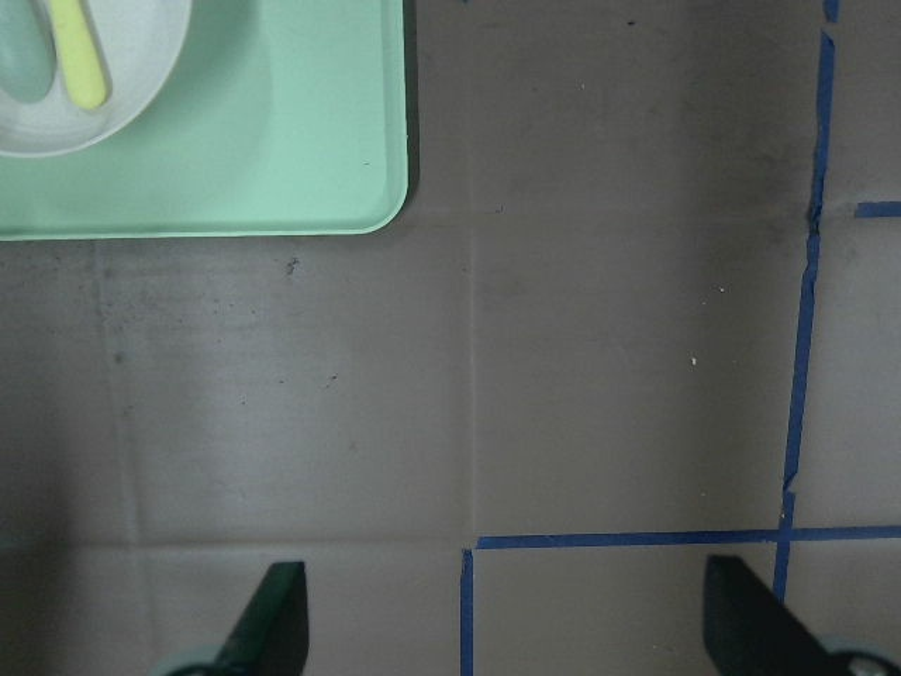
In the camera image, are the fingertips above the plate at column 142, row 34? No.
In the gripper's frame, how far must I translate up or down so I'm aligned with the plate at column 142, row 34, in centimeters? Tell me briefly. Move 22.1 centimeters up.
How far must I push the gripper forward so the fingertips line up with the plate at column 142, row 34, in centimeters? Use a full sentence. The fingertips would draw even with the plate at column 142, row 34 after a forward move of 26.5 centimeters.
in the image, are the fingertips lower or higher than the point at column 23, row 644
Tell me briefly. The fingertips are higher in the image.
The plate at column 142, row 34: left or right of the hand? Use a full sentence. To reach the plate at column 142, row 34, the hand has to go left.
